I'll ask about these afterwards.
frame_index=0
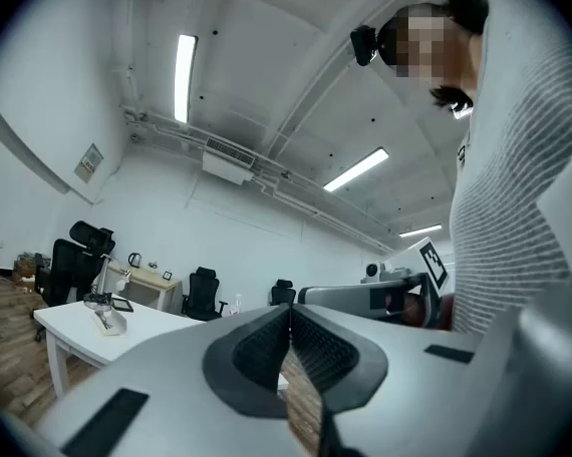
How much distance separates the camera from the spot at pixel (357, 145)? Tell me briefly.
Looks like 2.49 meters.
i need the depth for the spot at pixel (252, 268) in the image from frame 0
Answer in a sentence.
The camera is 2.94 meters from the spot at pixel (252, 268) in the image from frame 0.
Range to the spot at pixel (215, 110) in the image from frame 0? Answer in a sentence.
I'd say 2.09 meters.
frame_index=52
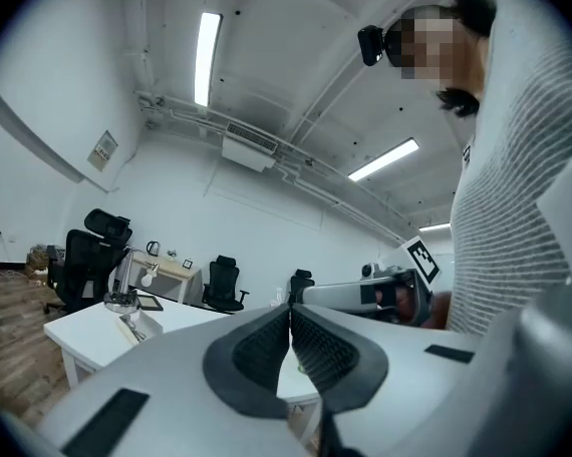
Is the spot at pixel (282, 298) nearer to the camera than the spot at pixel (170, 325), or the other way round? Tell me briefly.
the spot at pixel (170, 325)
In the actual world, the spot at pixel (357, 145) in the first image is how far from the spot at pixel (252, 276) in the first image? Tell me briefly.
3.26 meters
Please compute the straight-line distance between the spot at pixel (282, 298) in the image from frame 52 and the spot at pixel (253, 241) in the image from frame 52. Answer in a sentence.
My estimate is 1.31 meters.
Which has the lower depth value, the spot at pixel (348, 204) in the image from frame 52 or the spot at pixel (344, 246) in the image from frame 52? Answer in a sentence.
The spot at pixel (348, 204) in the image from frame 52 is closer.
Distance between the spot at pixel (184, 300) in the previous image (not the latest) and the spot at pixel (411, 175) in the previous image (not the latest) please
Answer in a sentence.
It's about 4.89 meters.
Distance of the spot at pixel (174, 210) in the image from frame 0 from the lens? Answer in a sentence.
It's roughly 2.44 meters from the lens.
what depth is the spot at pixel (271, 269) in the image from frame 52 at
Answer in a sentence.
The depth is 2.92 meters.
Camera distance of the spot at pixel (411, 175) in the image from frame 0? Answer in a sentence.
It's about 2.73 meters away.
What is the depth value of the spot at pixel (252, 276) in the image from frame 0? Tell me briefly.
Somewhere near 2.90 meters.
